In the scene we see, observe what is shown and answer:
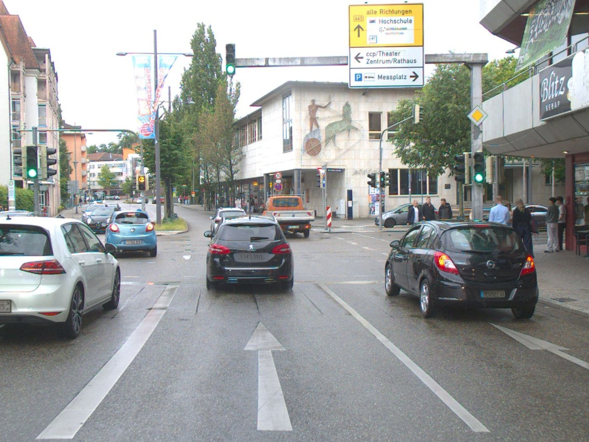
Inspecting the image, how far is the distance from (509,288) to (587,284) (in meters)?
4.84

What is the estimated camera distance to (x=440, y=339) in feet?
27.7

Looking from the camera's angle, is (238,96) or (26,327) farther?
(238,96)

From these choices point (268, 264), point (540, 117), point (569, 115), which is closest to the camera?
point (268, 264)

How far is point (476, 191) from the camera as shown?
185 feet

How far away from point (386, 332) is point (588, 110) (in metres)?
7.28

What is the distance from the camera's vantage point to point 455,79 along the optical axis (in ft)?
123

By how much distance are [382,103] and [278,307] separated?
42826mm

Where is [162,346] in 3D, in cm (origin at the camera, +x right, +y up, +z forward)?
(-156, -141, 783)

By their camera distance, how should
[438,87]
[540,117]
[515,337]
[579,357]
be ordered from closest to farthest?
[579,357], [515,337], [540,117], [438,87]

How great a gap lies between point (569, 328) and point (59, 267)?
22.7ft

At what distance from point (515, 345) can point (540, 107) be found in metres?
9.41

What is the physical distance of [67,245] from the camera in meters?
8.29

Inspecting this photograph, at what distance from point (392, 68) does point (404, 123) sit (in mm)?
19119

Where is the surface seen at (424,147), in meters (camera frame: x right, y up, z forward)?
(7.25, 3.91, 36.95)

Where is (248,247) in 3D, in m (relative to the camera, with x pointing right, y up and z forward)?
(-0.87, -0.47, 12.47)

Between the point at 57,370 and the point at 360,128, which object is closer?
the point at 57,370

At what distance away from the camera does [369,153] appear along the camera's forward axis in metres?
51.9

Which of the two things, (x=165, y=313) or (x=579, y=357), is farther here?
(x=165, y=313)

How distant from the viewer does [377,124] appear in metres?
56.8

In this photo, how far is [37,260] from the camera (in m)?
7.68

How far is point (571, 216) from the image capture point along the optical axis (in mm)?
21750

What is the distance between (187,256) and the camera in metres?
22.3
